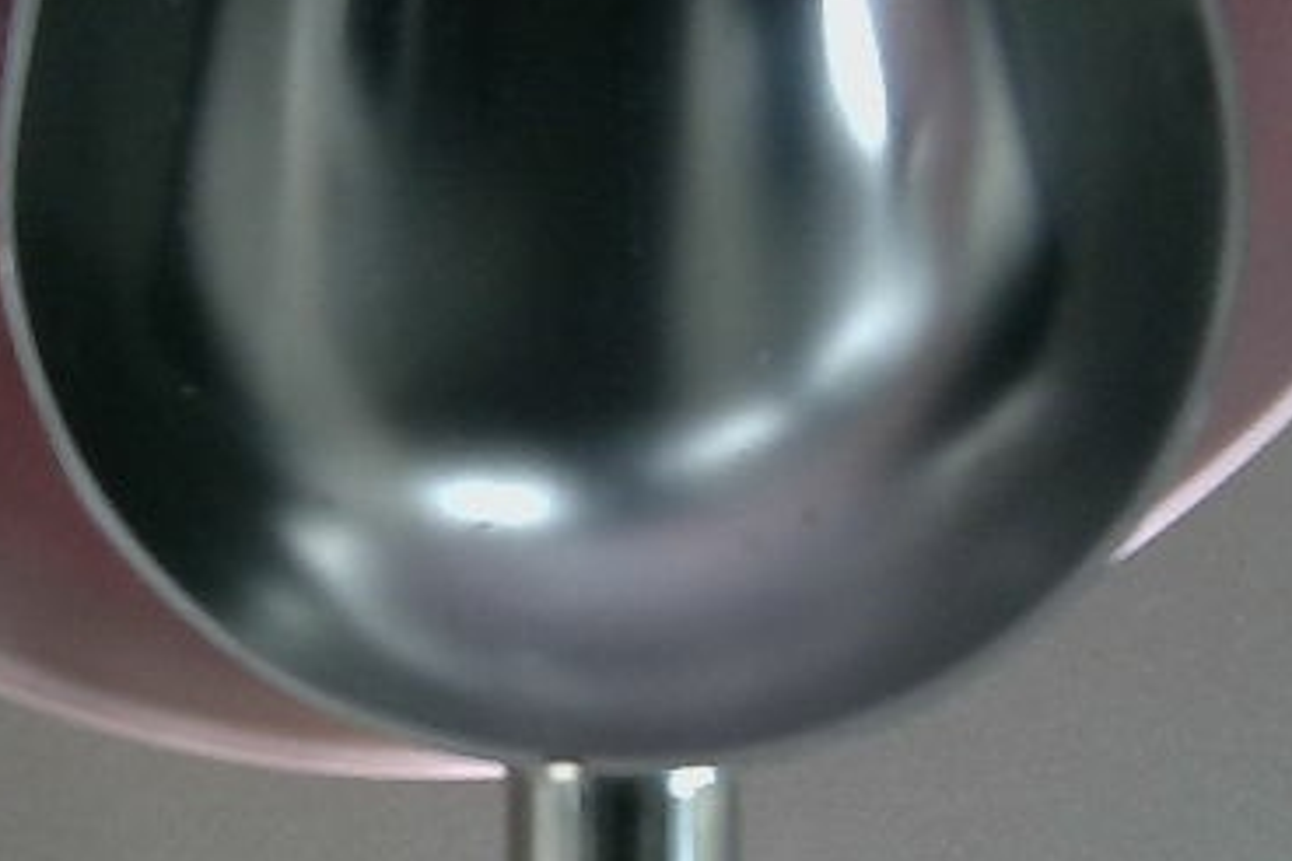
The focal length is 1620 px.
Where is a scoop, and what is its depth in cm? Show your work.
Pixel: (610, 302)
Endpoints: (129, 551), (1123, 525)
Apparent size = √((1123 − 129)² + (551 − 525)²) = 994 px
Real size ≈ 7.8 cm
Distance = focal length × real size ÷ apparent size = 1620 × 7.8 ÷ 994 = 12.7 cm
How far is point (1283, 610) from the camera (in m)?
0.264
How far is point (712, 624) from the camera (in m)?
0.124
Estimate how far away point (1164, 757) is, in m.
0.264
